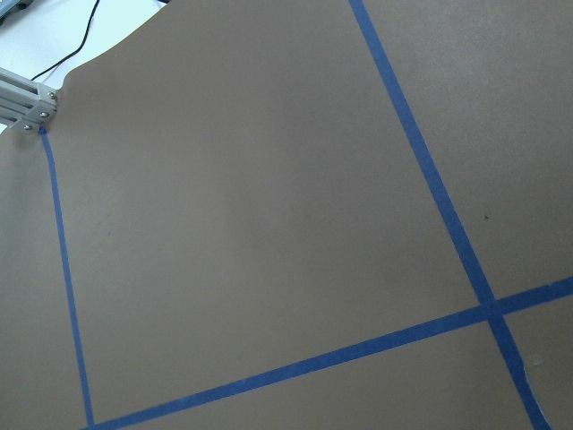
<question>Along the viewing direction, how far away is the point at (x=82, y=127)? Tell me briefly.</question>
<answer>The point at (x=82, y=127) lies at roughly 49.1cm from the camera.</answer>
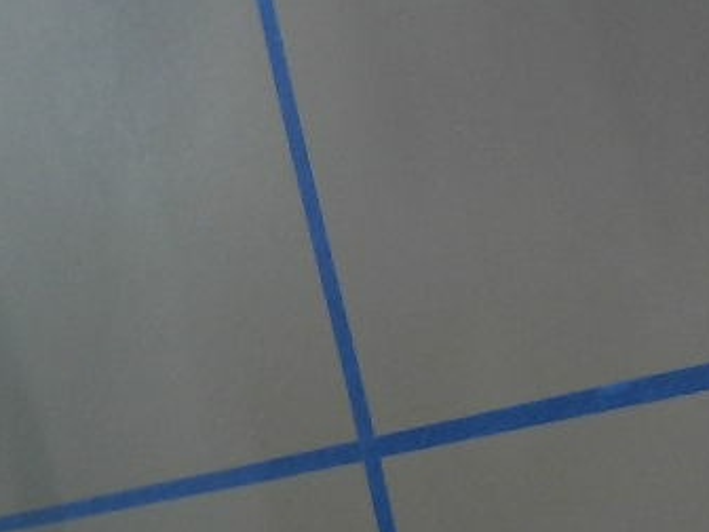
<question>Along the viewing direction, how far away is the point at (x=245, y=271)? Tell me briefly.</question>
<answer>The point at (x=245, y=271) lies at roughly 44.7cm from the camera.</answer>
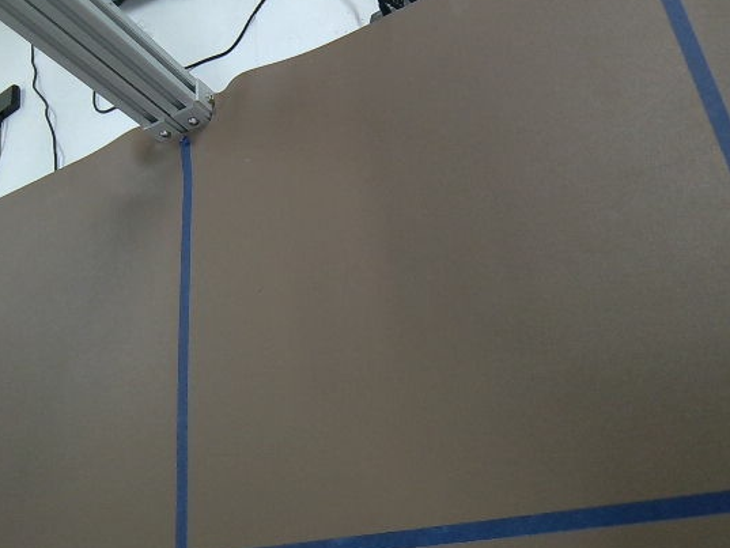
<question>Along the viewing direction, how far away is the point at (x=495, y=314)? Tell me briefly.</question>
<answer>The point at (x=495, y=314) lies at roughly 39.3cm from the camera.</answer>
